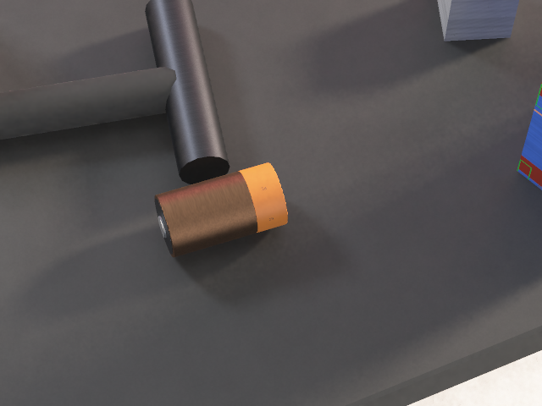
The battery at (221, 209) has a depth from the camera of 30.0 in.
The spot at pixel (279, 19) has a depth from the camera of 34.0 in.
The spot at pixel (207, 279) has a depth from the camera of 30.5 in.
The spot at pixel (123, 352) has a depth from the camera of 29.7 in.
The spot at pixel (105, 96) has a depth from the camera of 31.7 in.
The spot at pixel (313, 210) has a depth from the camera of 31.4 in.
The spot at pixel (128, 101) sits 31.7 in from the camera.
